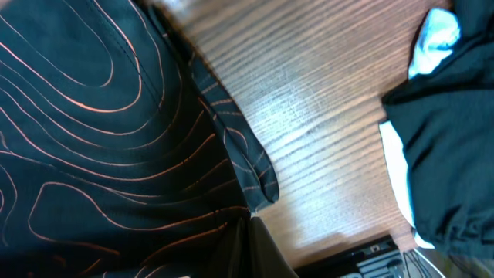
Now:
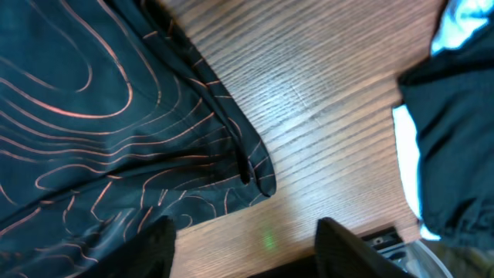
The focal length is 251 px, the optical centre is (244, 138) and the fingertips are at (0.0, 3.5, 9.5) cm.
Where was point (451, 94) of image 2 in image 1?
[428, 112]
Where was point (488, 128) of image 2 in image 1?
[463, 141]
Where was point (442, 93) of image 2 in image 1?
[420, 111]
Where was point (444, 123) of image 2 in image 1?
[424, 137]
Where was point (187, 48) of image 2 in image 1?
[206, 75]
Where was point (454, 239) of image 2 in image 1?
[445, 245]
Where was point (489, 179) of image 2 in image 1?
[470, 187]
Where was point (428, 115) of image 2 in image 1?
[410, 130]
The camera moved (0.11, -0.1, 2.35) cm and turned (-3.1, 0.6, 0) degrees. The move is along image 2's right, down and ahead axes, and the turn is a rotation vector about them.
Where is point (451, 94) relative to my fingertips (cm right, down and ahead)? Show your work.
In image 1: (428, 112)
Lens distortion: small
Without the rotation = (428, 112) rotated by (3.1, -0.6, 0) degrees = (425, 98)
Disparity in x = 425 - 451 = -26 px
Pixels from centre = 425 - 244 = 181 px
Depth = (focal length * move right - pixels from centre * move ahead) / disparity = (251 * 0.11 - 181 * 2.35) / (-26) = (27.61 - 425.35) / (-26) = -397.74 / (-26) = 15.3 cm
Right of the camera: about 12.8 cm
Down from the camera: about -2.7 cm
Offset = (right, down, depth) - fingertips = (12.8, -2.7, 15.3) - (0.0, 3.5, 9.5) = (12.8, -6.2, 5.8) cm
Between the fingers? no
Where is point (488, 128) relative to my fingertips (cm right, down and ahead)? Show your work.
In image 1: (463, 141)
Lens distortion: small
Without the rotation = (463, 141) rotated by (3.1, -0.6, 0) degrees = (459, 127)
Disparity in x = 459 - 488 = -29 px
Pixels from centre = 459 - 244 = 215 px
Depth = (focal length * move right - pixels from centre * move ahead) / disparity = (251 * 0.11 - 215 * 2.35) / (-29) = (27.61 - 505.25) / (-29) = -477.64 / (-29) = 16.5 cm
Right of the camera: about 16.2 cm
Down from the camera: about -0.6 cm
Offset = (right, down, depth) - fingertips = (16.2, -0.6, 16.5) - (0.0, 3.5, 9.5) = (16.2, -4.1, 7.0) cm
Between the fingers? no
